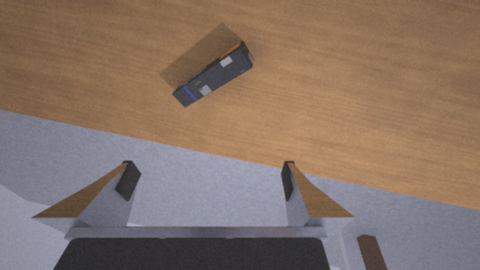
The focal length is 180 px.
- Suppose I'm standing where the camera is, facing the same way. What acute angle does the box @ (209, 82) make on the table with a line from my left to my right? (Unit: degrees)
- 34°
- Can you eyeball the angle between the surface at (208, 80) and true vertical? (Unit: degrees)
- 90°
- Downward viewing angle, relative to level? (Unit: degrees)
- 46°
